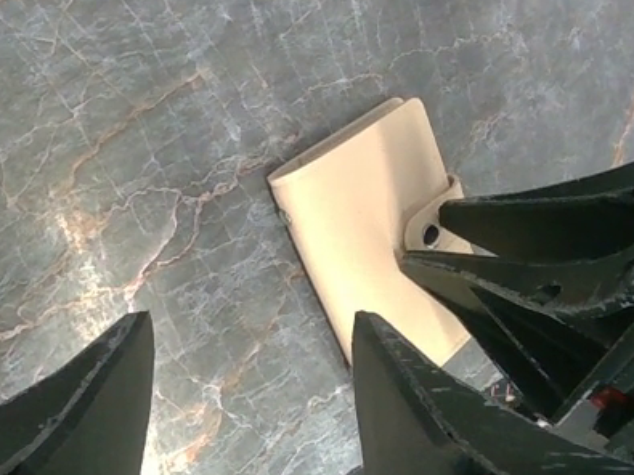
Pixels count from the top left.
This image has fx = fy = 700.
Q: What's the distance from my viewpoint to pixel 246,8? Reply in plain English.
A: The depth is 25.2 centimeters.
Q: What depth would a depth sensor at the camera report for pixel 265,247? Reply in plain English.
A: Estimated at 26.2 centimeters.
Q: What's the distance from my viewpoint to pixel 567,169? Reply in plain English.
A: Somewhere near 37.0 centimeters.
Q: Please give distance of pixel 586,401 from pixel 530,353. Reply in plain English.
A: Close to 2.5 centimeters.
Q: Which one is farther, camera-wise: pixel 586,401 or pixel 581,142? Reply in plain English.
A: I think pixel 581,142.
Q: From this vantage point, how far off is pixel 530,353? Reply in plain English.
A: Looks like 24.1 centimeters.
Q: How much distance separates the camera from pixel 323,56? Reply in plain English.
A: The depth is 27.4 centimeters.
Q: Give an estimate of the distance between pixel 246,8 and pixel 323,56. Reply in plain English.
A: About 3.7 centimeters.
